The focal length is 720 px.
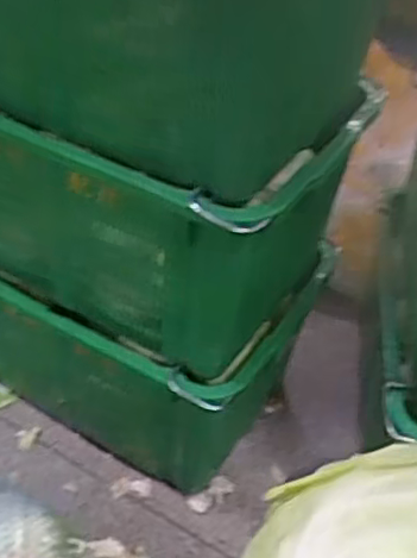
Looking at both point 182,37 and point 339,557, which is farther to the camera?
point 182,37

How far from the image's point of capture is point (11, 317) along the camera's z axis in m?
1.288

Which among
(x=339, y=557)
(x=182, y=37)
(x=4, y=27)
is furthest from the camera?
(x=4, y=27)

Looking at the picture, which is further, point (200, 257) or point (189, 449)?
point (189, 449)

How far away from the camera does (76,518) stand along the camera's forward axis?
1330 mm

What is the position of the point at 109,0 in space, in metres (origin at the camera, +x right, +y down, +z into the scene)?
(-0.107, -0.303, 0.770)

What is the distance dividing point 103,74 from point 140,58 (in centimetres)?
5.7

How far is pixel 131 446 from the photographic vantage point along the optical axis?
1424mm

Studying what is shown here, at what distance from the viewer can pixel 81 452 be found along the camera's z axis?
1.447 metres

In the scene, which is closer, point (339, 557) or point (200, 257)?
point (339, 557)

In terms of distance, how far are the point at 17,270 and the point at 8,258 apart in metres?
0.027

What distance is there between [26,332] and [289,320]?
48.4 centimetres

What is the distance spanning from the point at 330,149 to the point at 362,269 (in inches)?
33.78

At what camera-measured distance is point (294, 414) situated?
160.2 cm

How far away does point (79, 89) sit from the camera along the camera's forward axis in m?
0.904

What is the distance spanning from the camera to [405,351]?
1386mm

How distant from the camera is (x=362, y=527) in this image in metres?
0.248

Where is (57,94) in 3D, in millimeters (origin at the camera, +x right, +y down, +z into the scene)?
(-200, -245, 937)

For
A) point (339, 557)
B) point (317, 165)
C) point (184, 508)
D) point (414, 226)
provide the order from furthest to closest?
point (414, 226) > point (184, 508) > point (317, 165) > point (339, 557)

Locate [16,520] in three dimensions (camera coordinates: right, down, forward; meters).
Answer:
(-0.234, 0.293, 0.868)

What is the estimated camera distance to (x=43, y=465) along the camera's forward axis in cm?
140.0

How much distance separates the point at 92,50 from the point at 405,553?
0.726m

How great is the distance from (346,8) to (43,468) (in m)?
0.985
